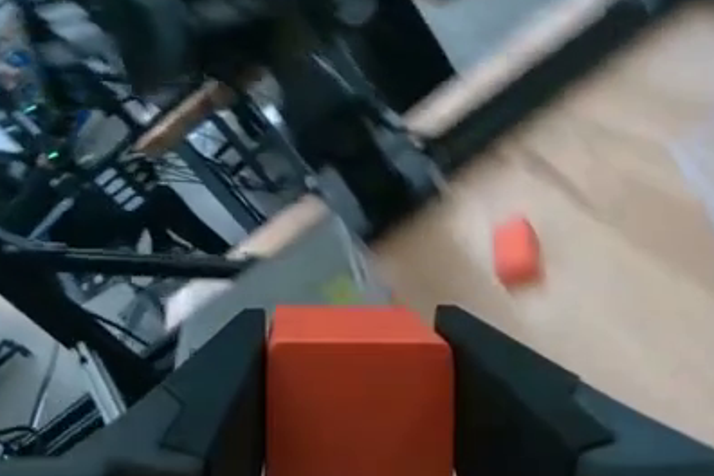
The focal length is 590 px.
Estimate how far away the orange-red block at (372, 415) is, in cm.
8.9
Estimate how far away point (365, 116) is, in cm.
60.3
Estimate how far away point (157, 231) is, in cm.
207.6
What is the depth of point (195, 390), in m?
0.071
